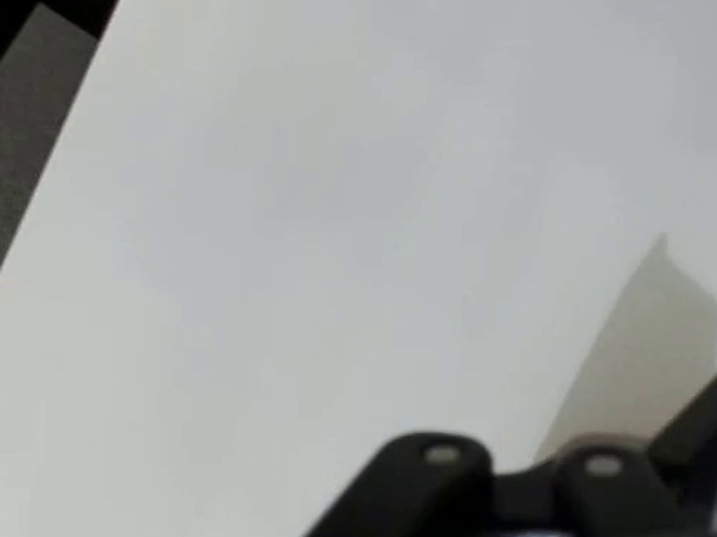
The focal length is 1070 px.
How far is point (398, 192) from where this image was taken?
0.858ft

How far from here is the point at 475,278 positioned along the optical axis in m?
0.254

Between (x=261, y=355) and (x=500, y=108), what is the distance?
8.3 centimetres

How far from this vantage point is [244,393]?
0.266 meters

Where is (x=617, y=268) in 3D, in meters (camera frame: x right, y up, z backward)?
(0.060, 0.000, -0.246)

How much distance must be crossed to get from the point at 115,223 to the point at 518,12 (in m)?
0.111

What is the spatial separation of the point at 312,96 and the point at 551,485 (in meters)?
0.167

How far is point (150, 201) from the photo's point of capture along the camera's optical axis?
0.909ft

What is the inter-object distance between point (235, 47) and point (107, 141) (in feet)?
0.129

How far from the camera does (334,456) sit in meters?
0.259

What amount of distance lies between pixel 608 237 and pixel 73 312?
13.2 cm

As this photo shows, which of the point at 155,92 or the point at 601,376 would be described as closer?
the point at 601,376

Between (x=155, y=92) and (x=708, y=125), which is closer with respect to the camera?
(x=708, y=125)

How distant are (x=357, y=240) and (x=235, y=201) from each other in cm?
3.2

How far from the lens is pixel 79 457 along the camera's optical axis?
0.900ft

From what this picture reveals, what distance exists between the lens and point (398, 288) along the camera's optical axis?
25.9 centimetres

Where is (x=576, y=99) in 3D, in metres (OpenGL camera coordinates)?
(0.052, 0.041, -0.253)

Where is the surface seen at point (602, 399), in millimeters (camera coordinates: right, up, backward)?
(57, -31, -243)

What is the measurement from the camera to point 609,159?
0.817 feet

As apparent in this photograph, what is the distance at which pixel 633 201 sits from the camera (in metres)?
0.246
